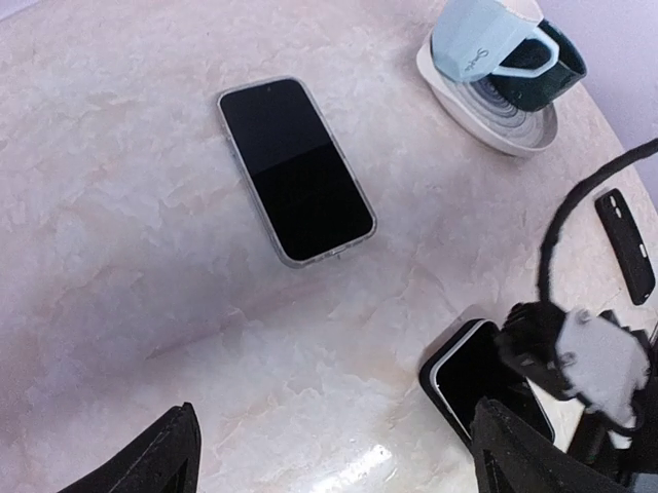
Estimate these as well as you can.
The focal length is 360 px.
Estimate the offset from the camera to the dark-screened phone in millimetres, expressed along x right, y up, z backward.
[-24, 56, -257]
